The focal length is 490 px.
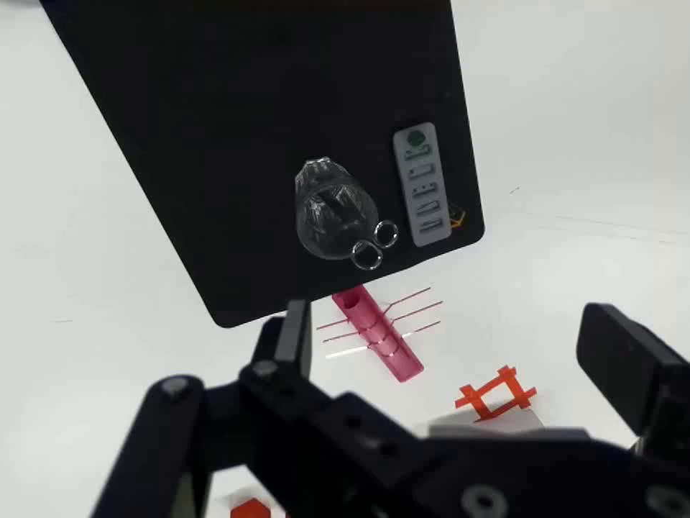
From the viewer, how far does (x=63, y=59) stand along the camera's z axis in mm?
470

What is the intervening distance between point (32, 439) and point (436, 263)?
1.958 feet

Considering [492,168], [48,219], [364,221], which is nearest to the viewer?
[364,221]

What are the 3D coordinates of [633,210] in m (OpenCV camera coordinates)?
(0.394, -0.066, 0.670)

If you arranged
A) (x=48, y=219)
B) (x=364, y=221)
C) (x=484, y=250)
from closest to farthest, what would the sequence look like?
(x=364, y=221) → (x=48, y=219) → (x=484, y=250)

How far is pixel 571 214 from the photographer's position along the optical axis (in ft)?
2.146

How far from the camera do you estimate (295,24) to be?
0.488m

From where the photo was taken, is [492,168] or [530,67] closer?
[530,67]

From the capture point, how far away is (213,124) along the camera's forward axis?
519 mm

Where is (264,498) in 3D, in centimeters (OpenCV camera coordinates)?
(-13.4, 39.8, 81.8)

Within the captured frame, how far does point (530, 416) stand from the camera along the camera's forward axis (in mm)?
814

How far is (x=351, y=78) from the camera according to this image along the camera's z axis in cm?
52.1

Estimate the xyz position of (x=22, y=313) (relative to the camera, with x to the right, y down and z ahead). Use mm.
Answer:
(-380, 64, 583)

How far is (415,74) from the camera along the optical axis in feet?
1.742

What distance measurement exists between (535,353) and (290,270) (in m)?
0.414

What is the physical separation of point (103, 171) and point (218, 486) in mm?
529

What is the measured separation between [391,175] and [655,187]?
371mm

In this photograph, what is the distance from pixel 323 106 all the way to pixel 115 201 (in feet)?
0.825

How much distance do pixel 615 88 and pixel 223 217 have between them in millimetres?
487

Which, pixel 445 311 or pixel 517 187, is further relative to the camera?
pixel 445 311

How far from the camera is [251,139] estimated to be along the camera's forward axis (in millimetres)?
533

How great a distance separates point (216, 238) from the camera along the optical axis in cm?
58.1

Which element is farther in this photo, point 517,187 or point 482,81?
point 517,187
